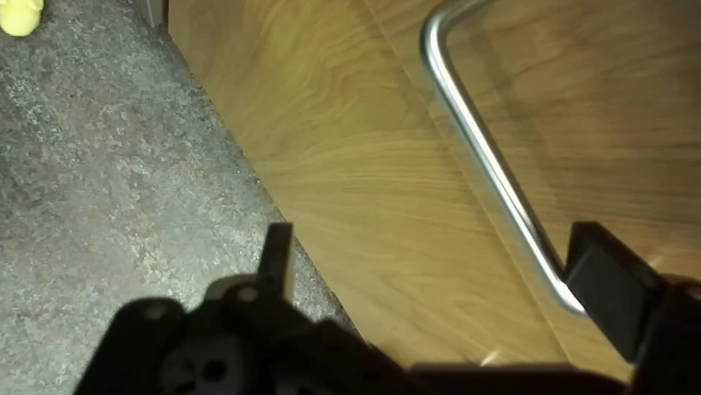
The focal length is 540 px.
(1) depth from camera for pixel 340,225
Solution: 52.4 cm
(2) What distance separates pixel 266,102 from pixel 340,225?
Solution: 13.8 cm
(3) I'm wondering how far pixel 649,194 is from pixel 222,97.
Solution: 52.7 cm
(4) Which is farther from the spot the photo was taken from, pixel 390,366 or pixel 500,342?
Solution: pixel 500,342
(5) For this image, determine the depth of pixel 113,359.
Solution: 9.6 cm
